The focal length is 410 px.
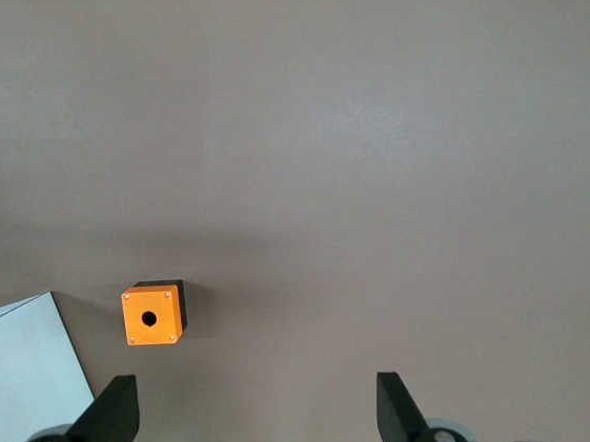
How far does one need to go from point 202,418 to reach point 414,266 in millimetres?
420

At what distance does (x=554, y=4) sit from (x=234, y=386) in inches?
28.56

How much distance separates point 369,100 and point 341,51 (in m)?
0.078

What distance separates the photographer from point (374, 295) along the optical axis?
623 millimetres

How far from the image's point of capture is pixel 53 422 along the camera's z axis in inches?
20.76

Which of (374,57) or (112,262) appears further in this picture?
(112,262)

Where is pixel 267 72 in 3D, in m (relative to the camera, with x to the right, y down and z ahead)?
(-0.039, -0.210, 0.581)

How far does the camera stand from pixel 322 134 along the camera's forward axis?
592 mm

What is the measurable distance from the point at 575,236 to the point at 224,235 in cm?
52.4

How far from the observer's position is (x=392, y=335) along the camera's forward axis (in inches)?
24.85

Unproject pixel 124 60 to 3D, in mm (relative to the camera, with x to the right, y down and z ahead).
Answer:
(-243, -230, 578)

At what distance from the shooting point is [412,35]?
1.883 ft

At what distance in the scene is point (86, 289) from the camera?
2.036 ft

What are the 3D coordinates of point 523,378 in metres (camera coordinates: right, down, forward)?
(0.361, 0.250, 0.640)

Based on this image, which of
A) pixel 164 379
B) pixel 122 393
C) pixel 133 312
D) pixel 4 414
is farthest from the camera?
pixel 164 379

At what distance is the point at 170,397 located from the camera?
25.39 inches

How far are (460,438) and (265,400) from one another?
598 mm

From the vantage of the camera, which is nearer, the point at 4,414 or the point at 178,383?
the point at 4,414

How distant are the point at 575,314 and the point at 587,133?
27.1 centimetres

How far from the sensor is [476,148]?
594 millimetres

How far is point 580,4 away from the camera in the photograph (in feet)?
1.865

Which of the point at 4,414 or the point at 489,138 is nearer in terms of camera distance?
the point at 4,414

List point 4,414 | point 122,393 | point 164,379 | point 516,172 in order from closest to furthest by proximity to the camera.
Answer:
point 122,393 < point 4,414 < point 516,172 < point 164,379
